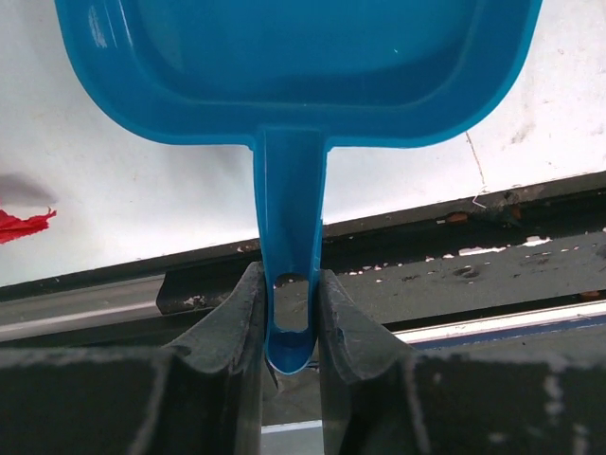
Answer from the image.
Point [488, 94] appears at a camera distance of 0.10 meters.
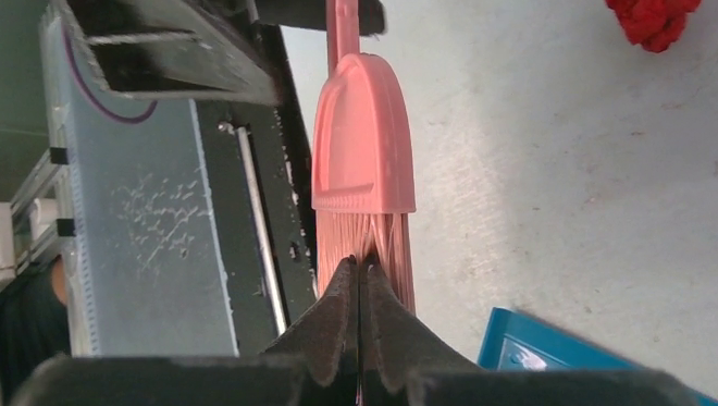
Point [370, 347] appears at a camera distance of 0.08 meters.
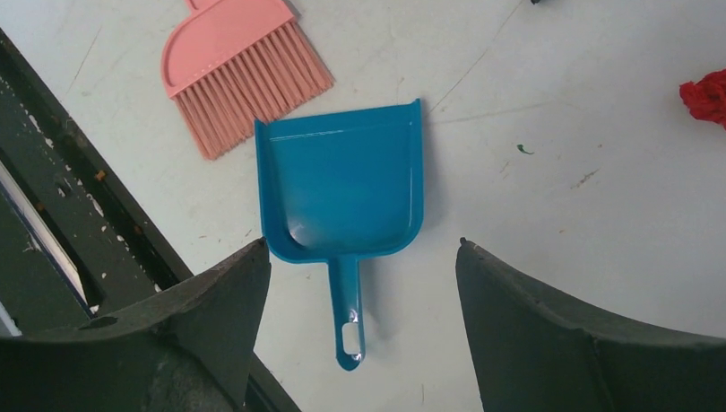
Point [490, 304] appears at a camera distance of 0.11 meters.
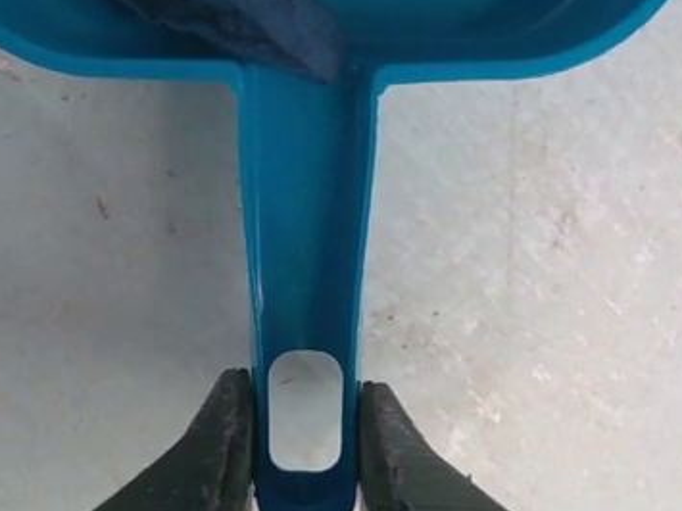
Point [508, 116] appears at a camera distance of 0.15 meters.
